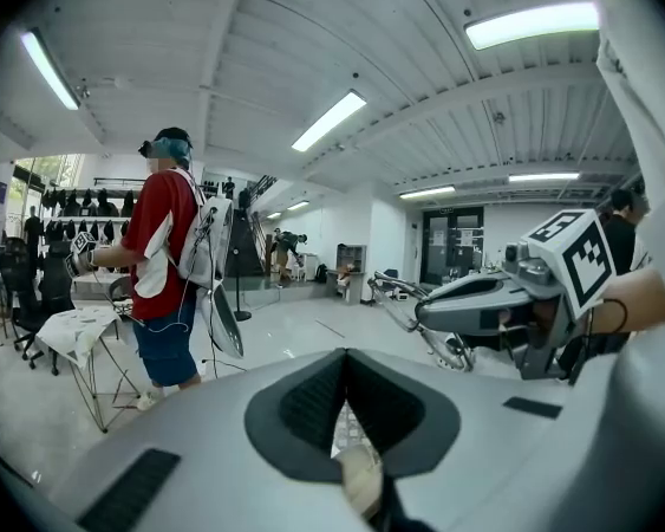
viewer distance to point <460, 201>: 12.2 feet
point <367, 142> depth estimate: 6.8 feet
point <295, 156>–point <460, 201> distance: 13.1 feet
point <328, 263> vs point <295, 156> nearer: Point <295, 156>
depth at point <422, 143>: 7.1 feet
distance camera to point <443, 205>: 13.2 feet
